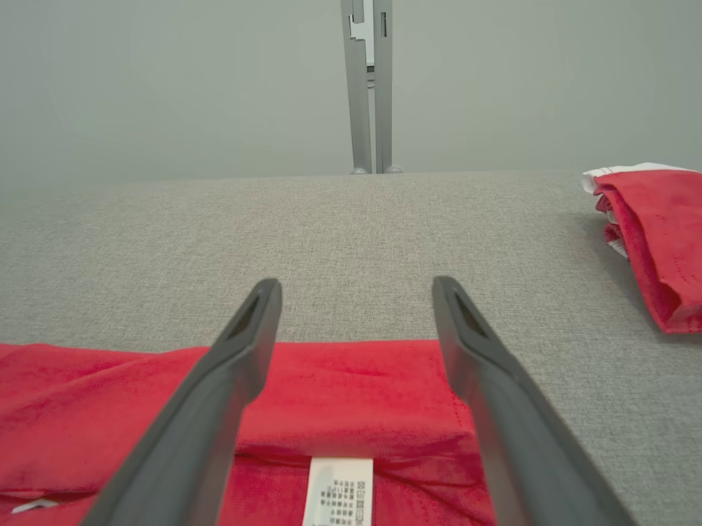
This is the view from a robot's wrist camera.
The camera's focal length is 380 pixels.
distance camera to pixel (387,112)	69.0 cm
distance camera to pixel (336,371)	19.6 cm
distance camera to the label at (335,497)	14.8 cm
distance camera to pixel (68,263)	31.7 cm
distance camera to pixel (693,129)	65.9 cm
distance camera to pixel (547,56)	61.2 cm
